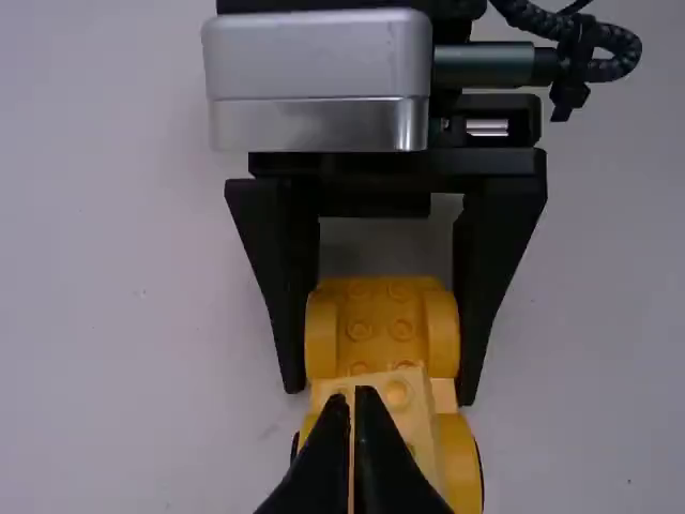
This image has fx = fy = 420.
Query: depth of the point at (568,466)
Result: Approximately 0.151 m.
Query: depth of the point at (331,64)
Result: Approximately 0.072 m.
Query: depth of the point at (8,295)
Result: Approximately 0.192 m.
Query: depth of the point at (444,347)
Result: Approximately 0.144 m.
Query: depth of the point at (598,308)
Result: Approximately 0.182 m.
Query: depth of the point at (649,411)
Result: Approximately 0.159 m.
